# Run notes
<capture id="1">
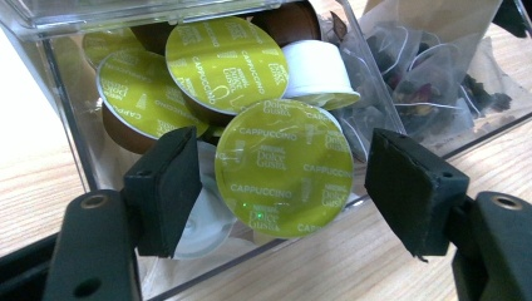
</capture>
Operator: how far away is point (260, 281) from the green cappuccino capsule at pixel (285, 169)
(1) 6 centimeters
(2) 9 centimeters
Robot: (2)
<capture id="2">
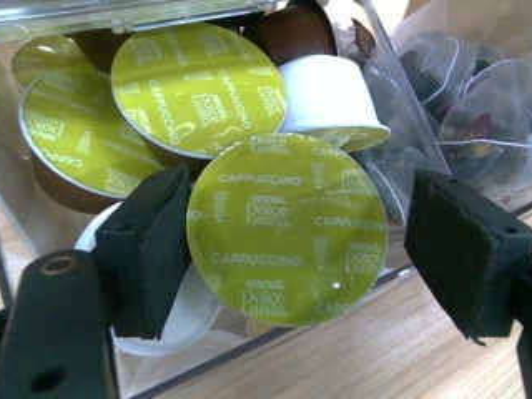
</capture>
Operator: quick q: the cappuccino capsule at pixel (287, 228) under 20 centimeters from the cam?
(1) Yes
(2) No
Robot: (1)
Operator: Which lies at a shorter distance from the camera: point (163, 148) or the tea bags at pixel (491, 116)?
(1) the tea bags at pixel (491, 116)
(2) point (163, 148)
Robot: (2)
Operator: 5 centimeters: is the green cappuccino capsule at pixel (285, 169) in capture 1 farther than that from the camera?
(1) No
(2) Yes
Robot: (2)
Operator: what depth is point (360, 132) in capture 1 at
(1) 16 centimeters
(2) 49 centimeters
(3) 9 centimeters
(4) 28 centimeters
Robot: (1)
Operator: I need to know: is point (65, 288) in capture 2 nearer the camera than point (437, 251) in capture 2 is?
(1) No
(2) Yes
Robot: (2)
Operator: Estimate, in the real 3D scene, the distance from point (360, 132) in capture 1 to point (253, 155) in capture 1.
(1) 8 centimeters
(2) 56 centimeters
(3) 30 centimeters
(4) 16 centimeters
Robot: (1)
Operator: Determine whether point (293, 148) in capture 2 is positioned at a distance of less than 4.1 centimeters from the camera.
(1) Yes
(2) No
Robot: (2)
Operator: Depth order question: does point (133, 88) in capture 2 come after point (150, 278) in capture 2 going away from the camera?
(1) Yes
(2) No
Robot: (1)
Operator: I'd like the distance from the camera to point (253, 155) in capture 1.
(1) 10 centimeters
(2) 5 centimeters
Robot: (1)
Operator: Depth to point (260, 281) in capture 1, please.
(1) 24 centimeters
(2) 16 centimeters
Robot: (2)
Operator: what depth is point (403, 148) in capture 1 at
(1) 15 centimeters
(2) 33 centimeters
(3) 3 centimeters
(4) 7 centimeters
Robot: (4)
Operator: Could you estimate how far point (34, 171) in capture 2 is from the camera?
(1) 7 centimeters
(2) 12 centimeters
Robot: (2)
